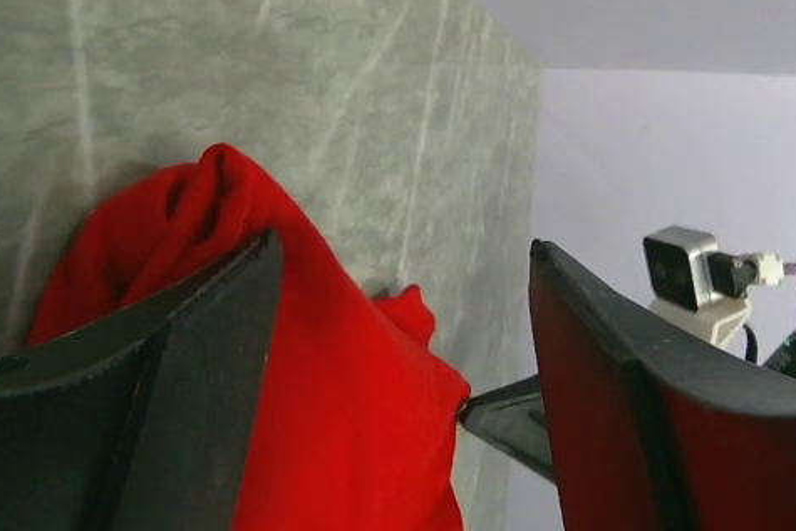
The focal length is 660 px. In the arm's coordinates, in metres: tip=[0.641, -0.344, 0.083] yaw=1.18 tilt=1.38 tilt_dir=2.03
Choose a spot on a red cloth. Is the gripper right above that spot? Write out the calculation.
Red cloth: pixel (352, 446)
Spot straight below the gripper: (197, 238)
Error right in the picture: about 0.043 m
Error up in the picture: about -0.071 m
Picture right, in the arm's axes = (cos(yaw), sin(yaw)) = (cos(1.18), sin(1.18)) = (0.381, 0.925)
Picture up, in the arm's axes = (-sin(yaw), cos(yaw)) = (-0.925, 0.381)
Move = error right * picture right + error up * picture up = 0.043 * (0.381, 0.925) + (-0.071) * (-0.925, 0.381) = (0.082, 0.013) m
Goal = tip + move = (0.641, -0.344) + (0.082, 0.013) = (0.723, -0.331) m
Length of the move = sqrt(0.082^2 + 0.013^2) = 0.083 m
Lined up (within 0.02 m)? 0.083 >= 0.02, so no
